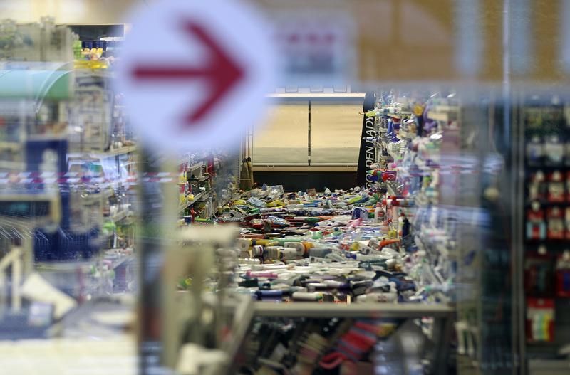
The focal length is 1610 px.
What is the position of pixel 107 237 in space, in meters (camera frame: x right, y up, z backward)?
(-0.83, -0.23, -7.54)

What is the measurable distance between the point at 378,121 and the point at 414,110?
13777 mm

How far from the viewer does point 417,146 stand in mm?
11984

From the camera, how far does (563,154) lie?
25.0 feet

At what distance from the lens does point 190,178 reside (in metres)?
18.0

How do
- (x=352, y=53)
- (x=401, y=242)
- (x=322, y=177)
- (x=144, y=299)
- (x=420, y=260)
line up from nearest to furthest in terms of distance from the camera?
(x=144, y=299) < (x=352, y=53) < (x=420, y=260) < (x=401, y=242) < (x=322, y=177)

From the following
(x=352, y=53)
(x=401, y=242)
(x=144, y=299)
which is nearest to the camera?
(x=144, y=299)

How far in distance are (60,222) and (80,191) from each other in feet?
0.58

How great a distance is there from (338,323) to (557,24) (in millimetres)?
1909

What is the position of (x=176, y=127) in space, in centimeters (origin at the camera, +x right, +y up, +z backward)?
(-41, 23, -604)

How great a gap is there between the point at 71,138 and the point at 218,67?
4.05 ft

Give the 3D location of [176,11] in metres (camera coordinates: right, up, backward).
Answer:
(-0.42, 0.68, -6.27)

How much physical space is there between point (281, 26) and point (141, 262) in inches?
69.8

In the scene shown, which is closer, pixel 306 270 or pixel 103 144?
pixel 103 144

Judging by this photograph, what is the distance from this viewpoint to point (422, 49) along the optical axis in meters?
7.02

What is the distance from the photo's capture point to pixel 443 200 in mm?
8945

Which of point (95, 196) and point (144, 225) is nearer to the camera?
point (144, 225)

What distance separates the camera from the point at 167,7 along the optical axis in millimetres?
6324

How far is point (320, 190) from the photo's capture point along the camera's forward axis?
31.9m

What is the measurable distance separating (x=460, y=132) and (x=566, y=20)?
1.11 m

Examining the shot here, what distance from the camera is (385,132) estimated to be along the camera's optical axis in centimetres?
2189

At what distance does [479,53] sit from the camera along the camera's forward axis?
7.18 metres

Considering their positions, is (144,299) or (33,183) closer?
(144,299)
